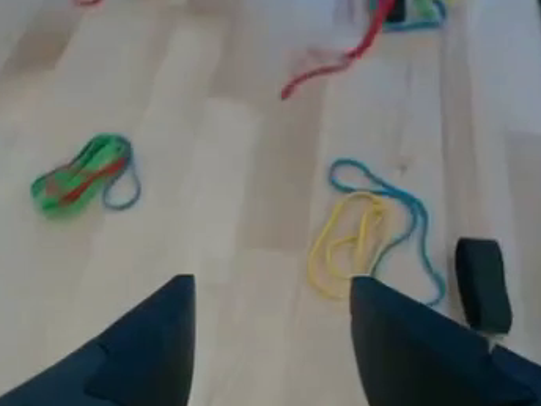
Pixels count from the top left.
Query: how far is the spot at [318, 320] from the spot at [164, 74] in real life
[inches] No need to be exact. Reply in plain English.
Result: The distance from the spot at [164, 74] to the spot at [318, 320] is 10 in.
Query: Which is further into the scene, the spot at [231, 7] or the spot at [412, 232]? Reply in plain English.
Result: Between the spot at [231, 7] and the spot at [412, 232], the object deeper in the scene is the spot at [231, 7].
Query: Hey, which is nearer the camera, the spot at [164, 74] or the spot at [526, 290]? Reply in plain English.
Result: The spot at [164, 74] and the spot at [526, 290] differ in depth, and the closer of them is the spot at [526, 290].
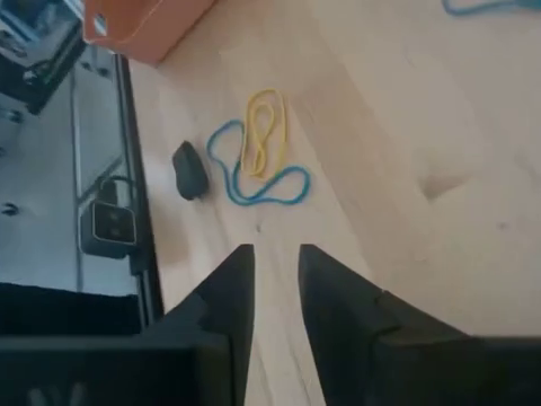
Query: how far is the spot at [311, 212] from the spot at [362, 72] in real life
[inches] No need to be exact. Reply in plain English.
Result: The distance from the spot at [362, 72] to the spot at [311, 212] is 4 in.
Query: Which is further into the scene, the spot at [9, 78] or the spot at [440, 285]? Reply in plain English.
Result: Between the spot at [9, 78] and the spot at [440, 285], the object deeper in the scene is the spot at [9, 78].
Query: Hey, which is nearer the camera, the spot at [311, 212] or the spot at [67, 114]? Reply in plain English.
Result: The spot at [311, 212] and the spot at [67, 114] differ in depth, and the closer of them is the spot at [311, 212].
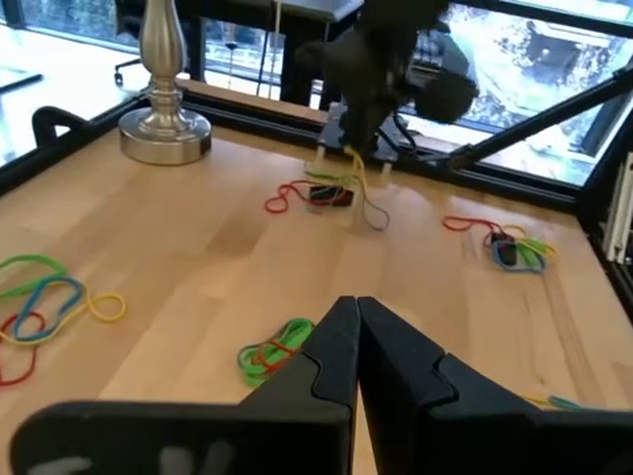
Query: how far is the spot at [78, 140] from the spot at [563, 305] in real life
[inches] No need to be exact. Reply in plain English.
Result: The distance from the spot at [563, 305] to the spot at [78, 140] is 25 in.
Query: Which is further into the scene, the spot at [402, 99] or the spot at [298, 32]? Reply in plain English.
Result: Between the spot at [402, 99] and the spot at [298, 32], the object deeper in the scene is the spot at [298, 32].
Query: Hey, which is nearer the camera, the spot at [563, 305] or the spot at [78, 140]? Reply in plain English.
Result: The spot at [563, 305] and the spot at [78, 140] differ in depth, and the closer of them is the spot at [563, 305].
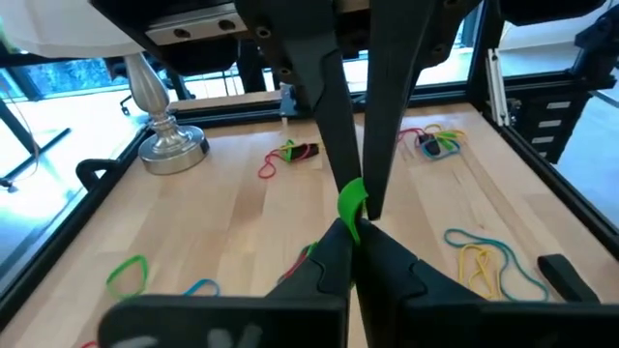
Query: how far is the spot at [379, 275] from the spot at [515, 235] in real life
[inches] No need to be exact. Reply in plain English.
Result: The distance from the spot at [515, 235] to the spot at [379, 275] is 16 in.
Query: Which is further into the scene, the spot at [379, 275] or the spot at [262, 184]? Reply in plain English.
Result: Between the spot at [379, 275] and the spot at [262, 184], the object deeper in the scene is the spot at [262, 184].
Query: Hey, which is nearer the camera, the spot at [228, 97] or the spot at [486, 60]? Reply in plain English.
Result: The spot at [228, 97] and the spot at [486, 60] differ in depth, and the closer of them is the spot at [486, 60].
